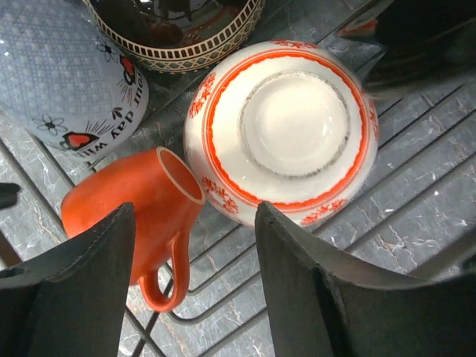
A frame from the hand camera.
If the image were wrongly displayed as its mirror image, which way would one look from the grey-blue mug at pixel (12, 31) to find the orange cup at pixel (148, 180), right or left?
left
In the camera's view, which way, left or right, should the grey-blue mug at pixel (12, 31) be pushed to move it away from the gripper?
left
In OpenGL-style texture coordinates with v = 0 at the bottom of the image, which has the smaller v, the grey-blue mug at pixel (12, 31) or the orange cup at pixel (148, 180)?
the orange cup
